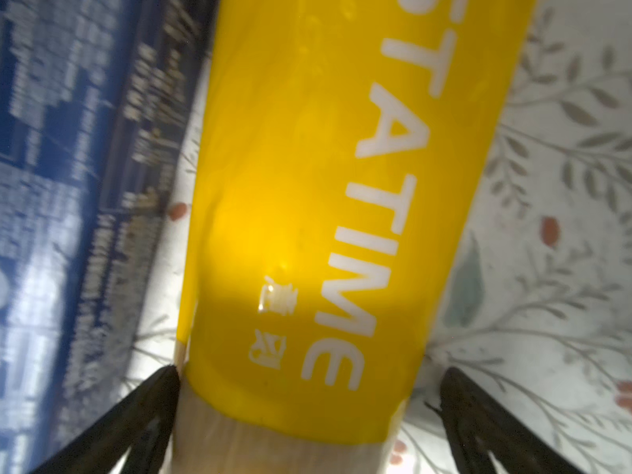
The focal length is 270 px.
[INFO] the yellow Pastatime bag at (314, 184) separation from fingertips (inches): 2.7
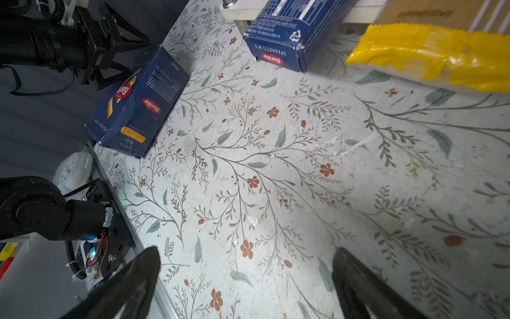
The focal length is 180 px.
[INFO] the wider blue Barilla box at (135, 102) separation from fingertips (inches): 12.7
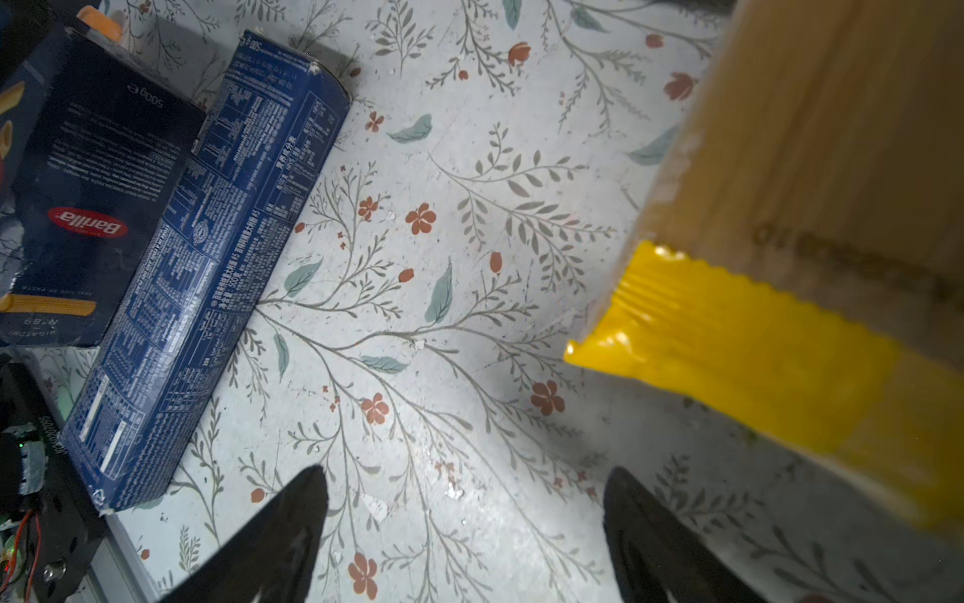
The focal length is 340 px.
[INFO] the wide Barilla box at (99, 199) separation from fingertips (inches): 11.5
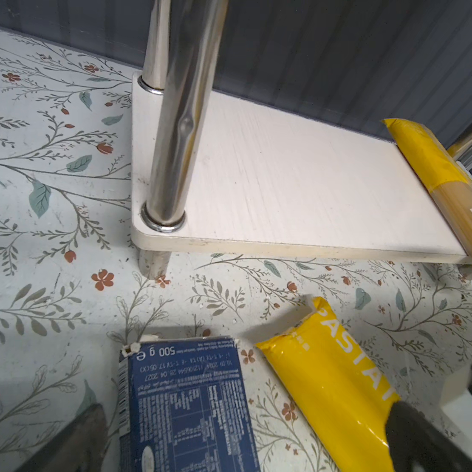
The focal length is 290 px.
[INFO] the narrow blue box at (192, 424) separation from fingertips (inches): 3.4
